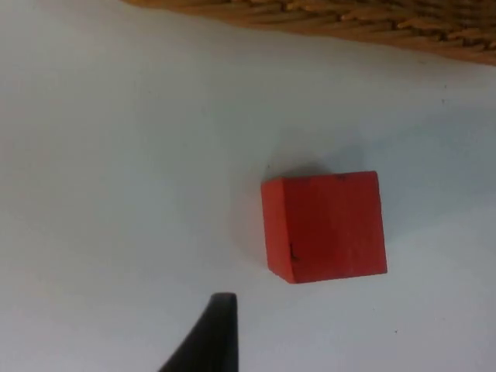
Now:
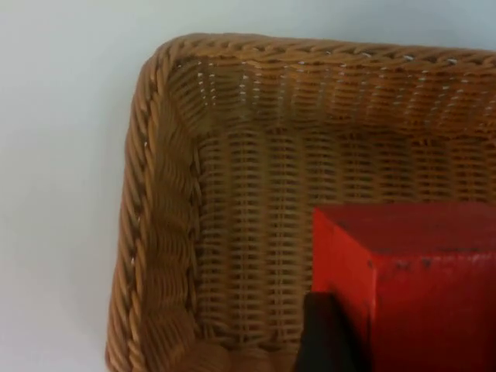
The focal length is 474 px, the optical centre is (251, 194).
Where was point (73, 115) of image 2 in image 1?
out of view
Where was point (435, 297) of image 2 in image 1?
moved
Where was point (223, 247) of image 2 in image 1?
out of view
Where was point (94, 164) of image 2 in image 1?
out of view
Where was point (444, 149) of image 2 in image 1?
out of view
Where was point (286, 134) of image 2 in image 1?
out of view
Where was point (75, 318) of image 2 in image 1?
out of view
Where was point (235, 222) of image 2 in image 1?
out of view
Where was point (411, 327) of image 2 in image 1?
moved
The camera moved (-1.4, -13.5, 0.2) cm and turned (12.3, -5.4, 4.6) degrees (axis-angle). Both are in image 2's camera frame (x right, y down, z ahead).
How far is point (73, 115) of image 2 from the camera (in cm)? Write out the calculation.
In image 1: out of view, so can't triangulate
Depth by eye ≈ 30.7 cm
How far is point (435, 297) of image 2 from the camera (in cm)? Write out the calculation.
In image 1: it moved, so can't triangulate
Depth by eye ≈ 8.8 cm
